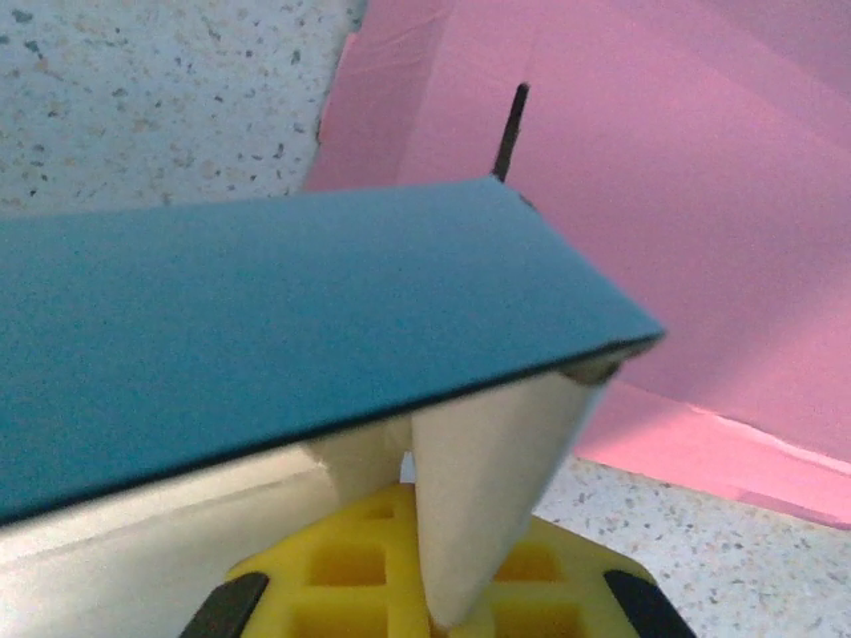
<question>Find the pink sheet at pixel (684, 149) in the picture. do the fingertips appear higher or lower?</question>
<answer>lower</answer>
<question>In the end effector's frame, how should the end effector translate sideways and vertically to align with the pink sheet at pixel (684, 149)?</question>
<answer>9.0 centimetres to the right, 4.7 centimetres up</answer>
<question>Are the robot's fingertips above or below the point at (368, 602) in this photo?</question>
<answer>above</answer>
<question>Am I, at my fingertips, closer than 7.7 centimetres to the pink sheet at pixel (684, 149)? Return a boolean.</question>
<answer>false</answer>
